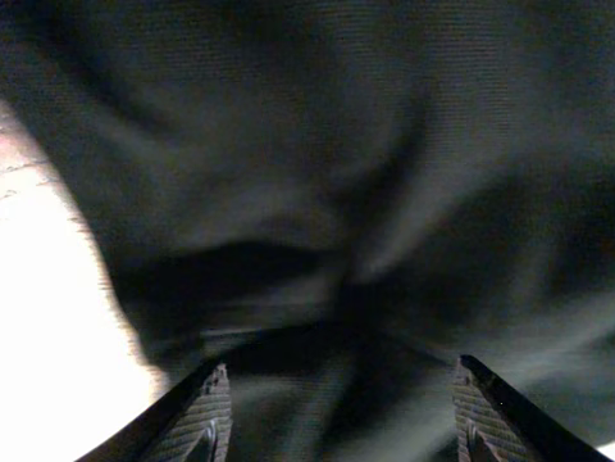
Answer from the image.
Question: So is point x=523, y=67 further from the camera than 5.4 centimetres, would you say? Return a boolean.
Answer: True

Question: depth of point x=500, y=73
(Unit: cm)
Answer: Somewhere near 9.3 centimetres.

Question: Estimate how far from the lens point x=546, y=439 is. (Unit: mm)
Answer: It's 56 millimetres away.

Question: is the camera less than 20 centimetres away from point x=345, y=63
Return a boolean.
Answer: True

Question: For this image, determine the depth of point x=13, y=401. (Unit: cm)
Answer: Close to 17.5 centimetres.

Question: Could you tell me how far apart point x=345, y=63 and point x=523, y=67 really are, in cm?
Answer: Close to 4.1 centimetres.

